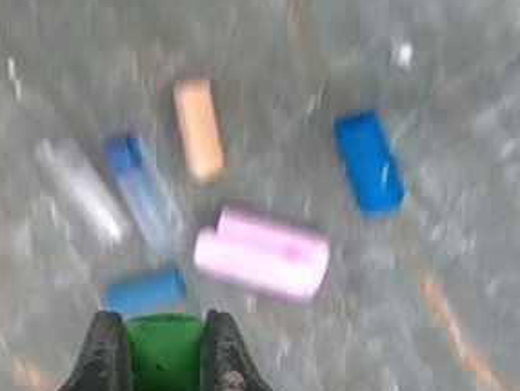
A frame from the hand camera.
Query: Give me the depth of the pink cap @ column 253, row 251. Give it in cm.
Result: 26.9
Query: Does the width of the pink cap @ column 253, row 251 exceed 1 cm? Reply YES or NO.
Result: YES
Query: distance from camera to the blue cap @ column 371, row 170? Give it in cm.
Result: 24.9
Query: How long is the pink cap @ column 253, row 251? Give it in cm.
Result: 4.5
